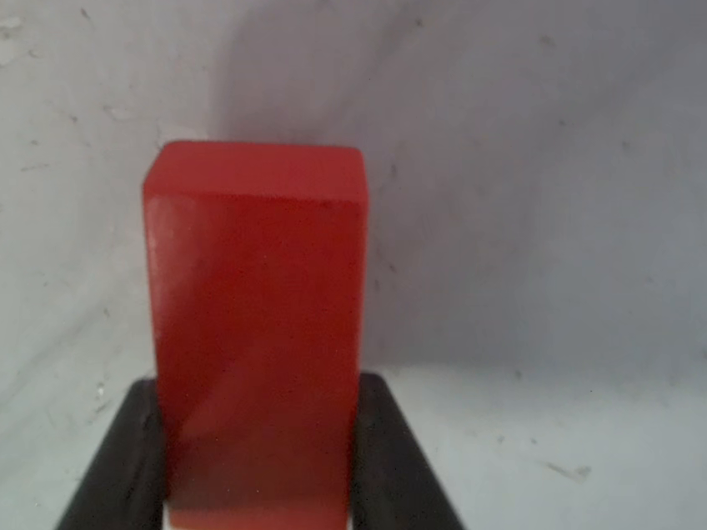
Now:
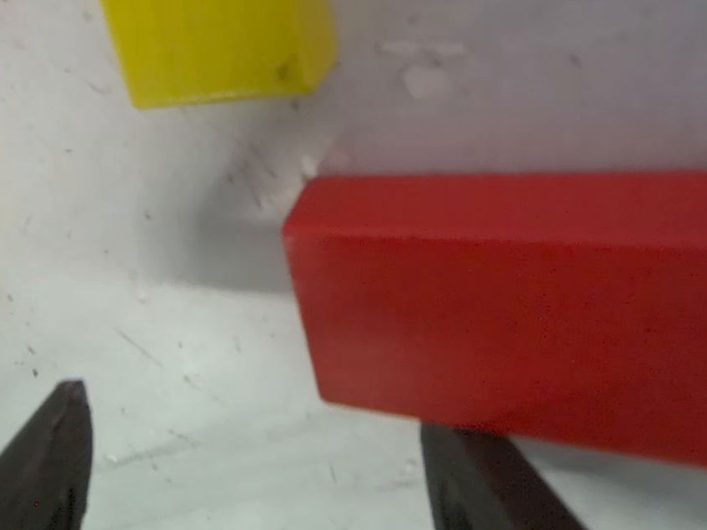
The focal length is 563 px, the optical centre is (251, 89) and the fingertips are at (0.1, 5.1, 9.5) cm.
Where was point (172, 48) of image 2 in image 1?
out of view
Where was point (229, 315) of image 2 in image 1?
out of view
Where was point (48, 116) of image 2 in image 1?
out of view
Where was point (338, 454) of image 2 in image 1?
[50, 401]
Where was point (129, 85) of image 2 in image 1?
out of view
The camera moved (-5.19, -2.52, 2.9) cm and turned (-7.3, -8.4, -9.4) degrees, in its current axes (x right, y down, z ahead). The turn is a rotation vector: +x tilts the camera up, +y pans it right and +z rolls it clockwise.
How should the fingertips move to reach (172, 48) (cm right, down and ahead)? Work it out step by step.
Match in image 1: out of view, so can't triangulate
Estimated depth ~ 7.7 cm
Right of the camera = (x - centre x) * depth / focal length = (172 - 251) * 7.7 / 563 = -1.1 cm
Down from the camera = (y - centre y) * depth / focal length = (48 - 89) * 7.7 / 563 = -0.6 cm
Offset = (right, down, depth) - fingertips = (-1.1, -0.6, 7.7) - (0.1, 5.1, 9.5) = (-1.2, -5.7, -1.8) cm
Would the fingertips close on that exact spot? no
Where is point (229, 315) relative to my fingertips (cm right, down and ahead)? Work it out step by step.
Match in image 1: out of view, so can't triangulate
Estimated depth ~ 11.0 cm
Right of the camera ~ -0.4 cm
Down from the camera ~ 4.1 cm
Offset = (right, down, depth) - fingertips = (-0.4, 4.1, 11.0) - (0.1, 5.1, 9.5) = (-0.5, -1.0, 1.5) cm
Would the fingertips close on that exact spot? no
